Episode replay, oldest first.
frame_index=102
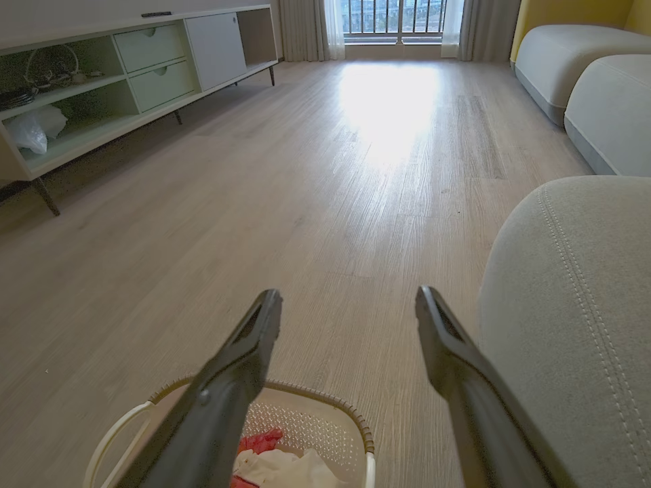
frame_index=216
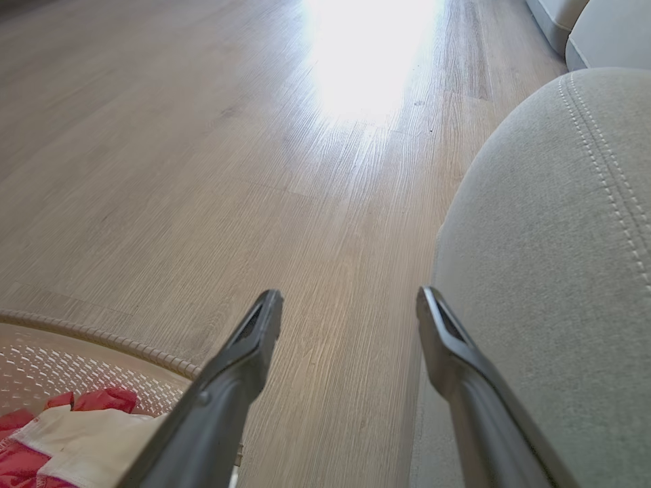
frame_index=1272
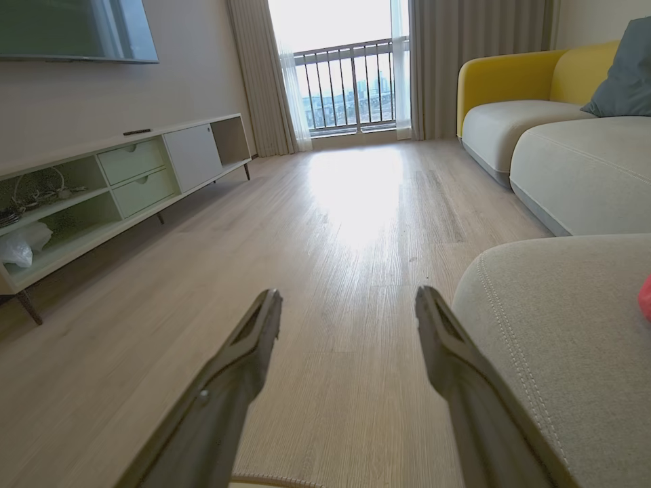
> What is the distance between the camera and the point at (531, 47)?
291 centimetres
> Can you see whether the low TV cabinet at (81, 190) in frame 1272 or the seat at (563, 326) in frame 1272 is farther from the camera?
The low TV cabinet
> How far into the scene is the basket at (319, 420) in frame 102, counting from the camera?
40 centimetres
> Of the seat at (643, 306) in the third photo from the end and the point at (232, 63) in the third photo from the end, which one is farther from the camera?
The point at (232, 63) in the third photo from the end
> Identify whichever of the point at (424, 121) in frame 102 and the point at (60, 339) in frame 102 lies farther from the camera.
The point at (424, 121) in frame 102
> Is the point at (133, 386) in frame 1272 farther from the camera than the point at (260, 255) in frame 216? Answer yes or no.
Yes
